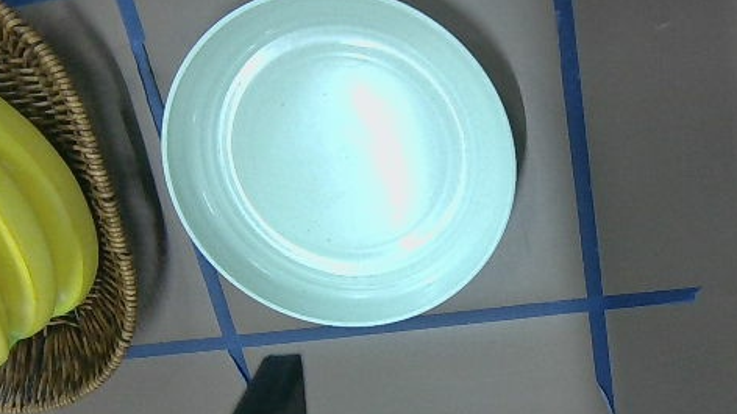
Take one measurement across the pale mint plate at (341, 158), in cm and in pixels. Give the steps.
True size ≈ 19.6 cm
Edges: (164, 156), (514, 156)
Size in pixels = 514 - 164 = 350 px
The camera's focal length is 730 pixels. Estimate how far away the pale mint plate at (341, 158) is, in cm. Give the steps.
Depth = focal length * true size / size in pixels = 730 * 19.6 / 350 = 40.9 cm
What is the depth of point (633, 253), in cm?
43.5
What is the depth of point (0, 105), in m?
0.402
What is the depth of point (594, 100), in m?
0.403
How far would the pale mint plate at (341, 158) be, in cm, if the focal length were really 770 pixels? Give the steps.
Depth = focal length * true size / size in pixels = 770 * 19.6 / 350 = 43.1 cm
